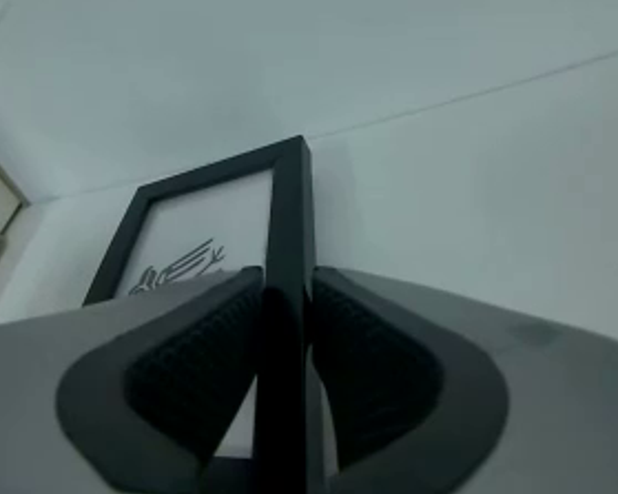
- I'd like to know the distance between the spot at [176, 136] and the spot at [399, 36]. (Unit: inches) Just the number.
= 6
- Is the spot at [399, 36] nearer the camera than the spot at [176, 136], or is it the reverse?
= spot at [399, 36]
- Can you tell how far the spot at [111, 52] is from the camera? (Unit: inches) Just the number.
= 6
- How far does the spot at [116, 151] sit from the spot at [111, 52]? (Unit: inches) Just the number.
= 3
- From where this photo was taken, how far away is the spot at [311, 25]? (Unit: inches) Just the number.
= 6
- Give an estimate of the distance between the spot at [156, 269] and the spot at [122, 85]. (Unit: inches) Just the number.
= 4
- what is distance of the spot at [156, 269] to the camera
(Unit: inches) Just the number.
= 6
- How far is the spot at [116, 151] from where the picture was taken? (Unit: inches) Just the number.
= 8
